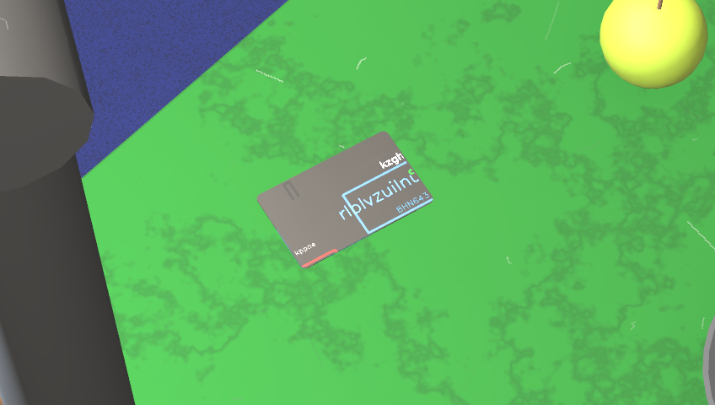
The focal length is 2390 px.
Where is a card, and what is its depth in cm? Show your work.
Position in the image: (344, 199)
Edge pixels: (279, 233), (409, 164)
Apparent size = √((409 - 279)² + (233 - 164)²) = 147 px
True size ≈ 8.5 cm
Distance = focal length × true size / apparent size = 2390 × 8.5 / 147 = 138.2 cm
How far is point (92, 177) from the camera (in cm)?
135.1
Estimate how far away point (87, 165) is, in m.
2.15
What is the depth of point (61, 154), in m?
0.71
